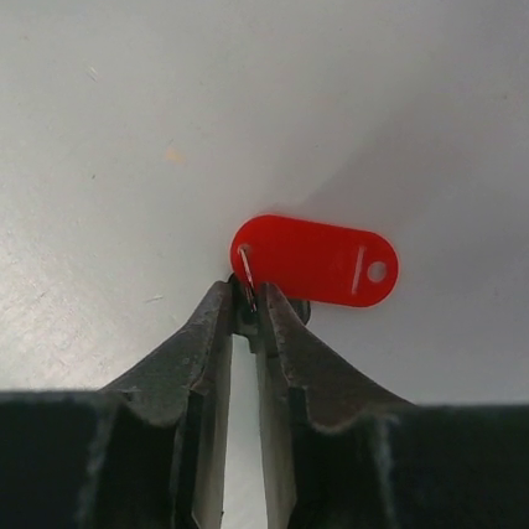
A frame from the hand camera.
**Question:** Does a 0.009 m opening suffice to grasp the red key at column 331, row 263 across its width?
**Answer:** No.

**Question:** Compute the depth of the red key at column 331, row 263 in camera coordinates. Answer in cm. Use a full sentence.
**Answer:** The distance from the camera to the red key at column 331, row 263 is 14.8 cm.

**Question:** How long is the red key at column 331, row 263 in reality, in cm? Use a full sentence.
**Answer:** Judging from the image, the red key at column 331, row 263 is about 4.8 cm long.

